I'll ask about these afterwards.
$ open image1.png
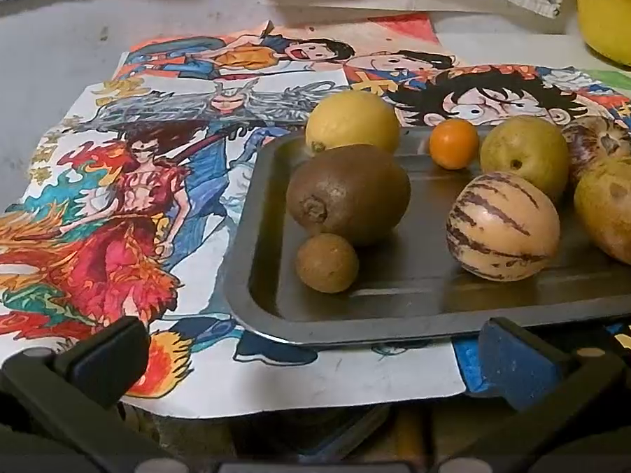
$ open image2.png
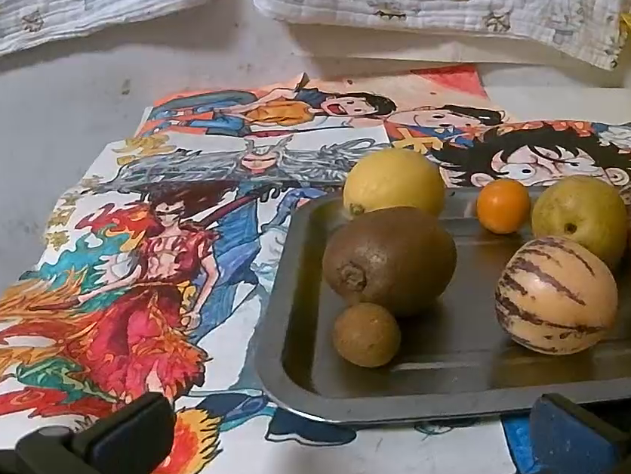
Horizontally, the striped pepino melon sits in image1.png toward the right.
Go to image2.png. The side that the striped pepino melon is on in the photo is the right.
